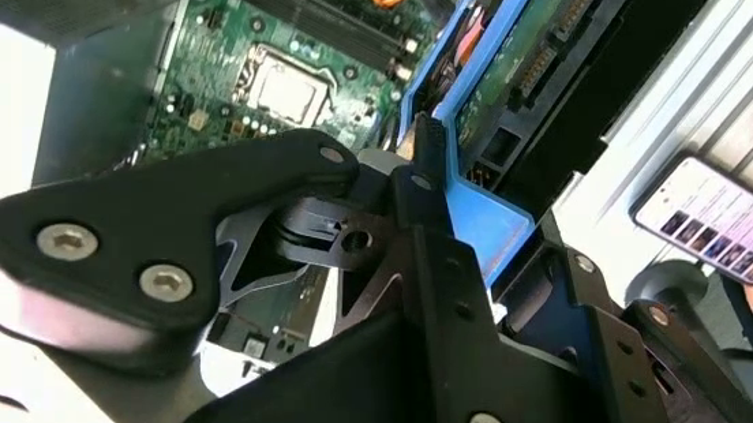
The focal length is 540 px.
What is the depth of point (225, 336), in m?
0.353
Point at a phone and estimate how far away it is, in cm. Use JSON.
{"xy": [696, 206], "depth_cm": 47.6}
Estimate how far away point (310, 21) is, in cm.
38.8
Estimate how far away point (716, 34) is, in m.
0.414
